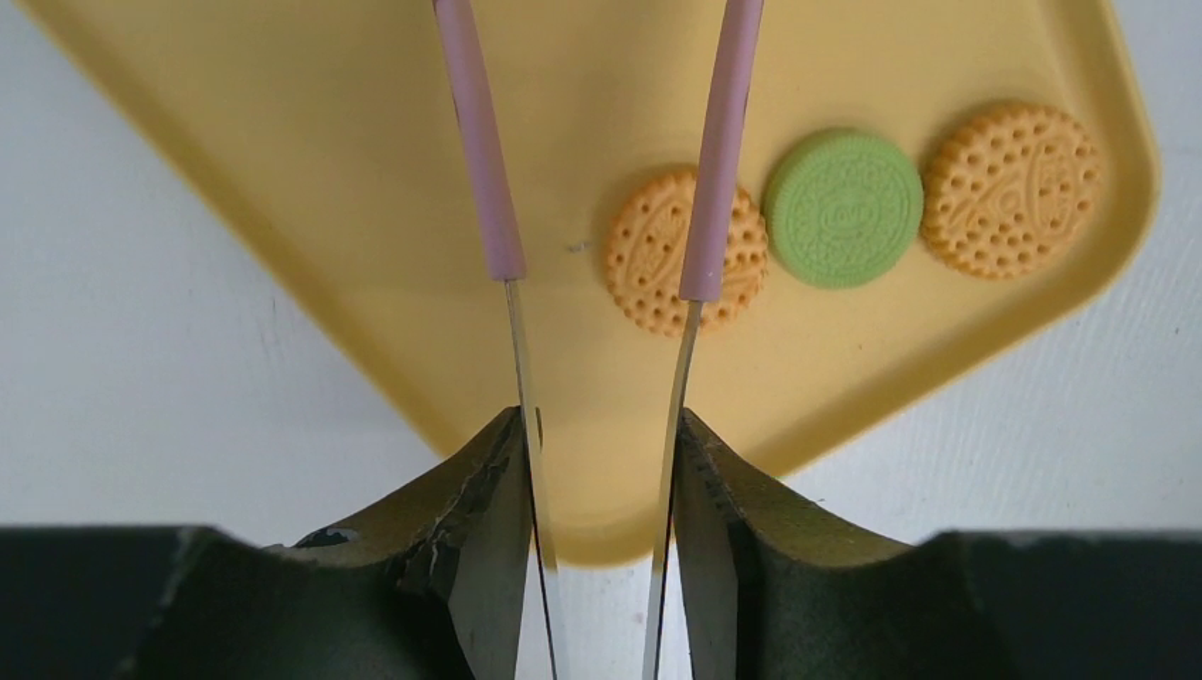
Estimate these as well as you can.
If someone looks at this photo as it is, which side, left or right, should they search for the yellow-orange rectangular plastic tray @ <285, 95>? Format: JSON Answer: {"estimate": "left"}
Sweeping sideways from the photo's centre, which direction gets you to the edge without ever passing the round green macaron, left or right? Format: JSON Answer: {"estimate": "left"}
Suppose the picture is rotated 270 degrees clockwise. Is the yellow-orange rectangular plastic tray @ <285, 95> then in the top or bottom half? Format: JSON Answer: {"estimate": "bottom"}
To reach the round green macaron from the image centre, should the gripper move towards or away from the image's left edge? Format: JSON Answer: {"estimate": "away from"}
